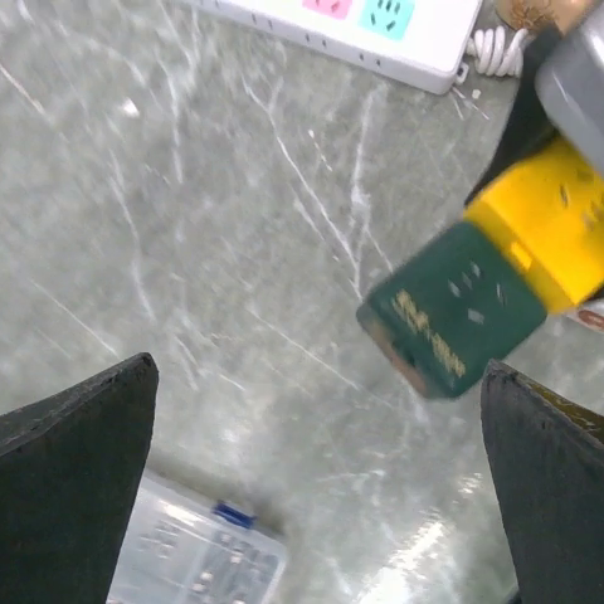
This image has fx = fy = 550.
1. A rangefinder aimed at the dark green cube adapter located at x=454, y=308 accidentally measured the long white socket strip located at x=399, y=38 instead. Is the resulting reading for the dark green cube adapter located at x=454, y=308 too high or too low?
[A] too low [B] too high
B
2. If the image gets a direction arrow showing which way the long white socket strip located at x=399, y=38 must move to reach the gripper, does it point right or left?
[A] left [B] right
A
3. In standard image coordinates, where y grows downward, which of the dark green cube adapter located at x=454, y=308 or the long white socket strip located at x=399, y=38 has the larger y value?
[A] the long white socket strip [B] the dark green cube adapter
B
4. To get the long white socket strip located at x=399, y=38 sharp after focusing on the dark green cube adapter located at x=454, y=308, would the focus have to move closer in?
[A] yes [B] no
B
